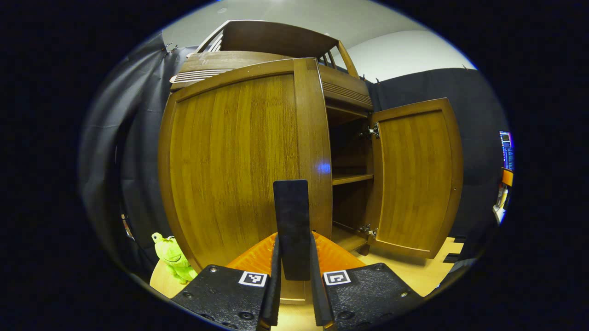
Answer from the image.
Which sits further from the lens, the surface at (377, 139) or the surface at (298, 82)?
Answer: That's the surface at (377, 139).
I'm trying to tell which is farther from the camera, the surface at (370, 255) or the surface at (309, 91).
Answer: The surface at (370, 255) is further.
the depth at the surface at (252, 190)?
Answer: Estimated at 152 mm.
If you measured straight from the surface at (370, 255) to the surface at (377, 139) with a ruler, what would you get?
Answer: About 523 mm, straight-line.
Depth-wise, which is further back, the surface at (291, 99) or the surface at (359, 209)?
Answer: Farther: the surface at (359, 209)
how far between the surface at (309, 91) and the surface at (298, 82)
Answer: Roughly 21 mm in a straight line.
